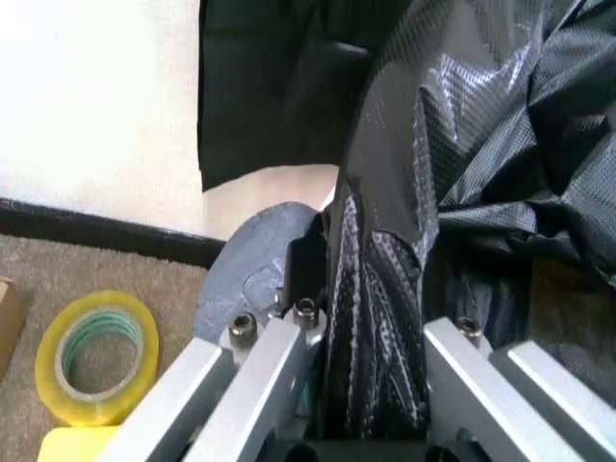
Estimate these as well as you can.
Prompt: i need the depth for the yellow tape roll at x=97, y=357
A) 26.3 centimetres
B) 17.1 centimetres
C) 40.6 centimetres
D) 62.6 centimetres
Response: C

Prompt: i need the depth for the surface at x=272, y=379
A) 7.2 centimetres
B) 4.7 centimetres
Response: A

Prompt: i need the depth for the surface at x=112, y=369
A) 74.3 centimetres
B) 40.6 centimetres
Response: B

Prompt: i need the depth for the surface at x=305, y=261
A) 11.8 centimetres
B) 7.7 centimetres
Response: A

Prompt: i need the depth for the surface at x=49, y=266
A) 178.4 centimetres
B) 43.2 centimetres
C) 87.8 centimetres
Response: B

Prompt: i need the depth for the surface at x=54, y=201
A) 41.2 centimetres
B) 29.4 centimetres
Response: A

